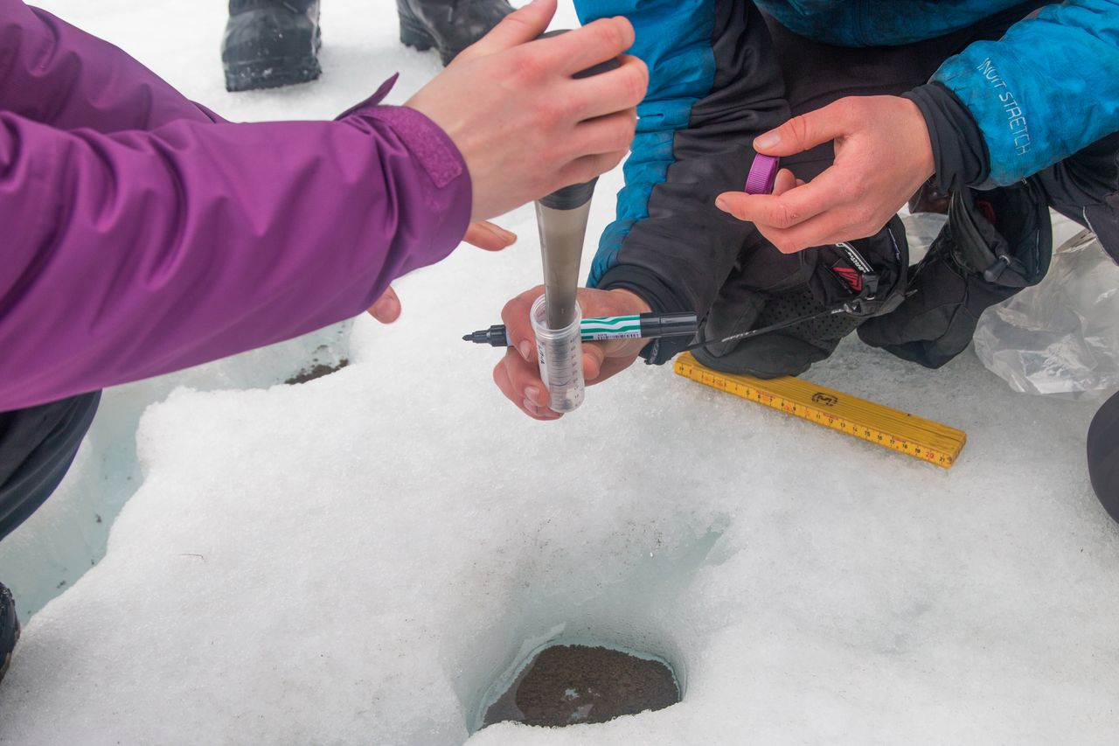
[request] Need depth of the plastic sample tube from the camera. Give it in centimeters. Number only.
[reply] 69.6
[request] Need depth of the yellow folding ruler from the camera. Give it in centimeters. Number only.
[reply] 88.1
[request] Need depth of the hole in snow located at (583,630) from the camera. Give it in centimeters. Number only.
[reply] 81.9
